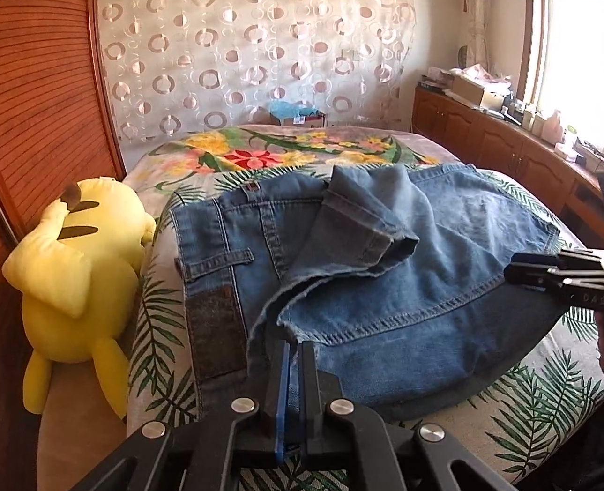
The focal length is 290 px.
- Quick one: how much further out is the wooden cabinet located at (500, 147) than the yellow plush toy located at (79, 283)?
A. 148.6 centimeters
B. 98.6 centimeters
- B. 98.6 centimeters
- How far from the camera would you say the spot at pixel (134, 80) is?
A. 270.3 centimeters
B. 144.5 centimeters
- B. 144.5 centimeters
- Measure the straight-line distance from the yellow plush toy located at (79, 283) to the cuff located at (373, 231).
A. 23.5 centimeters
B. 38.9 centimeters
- B. 38.9 centimeters
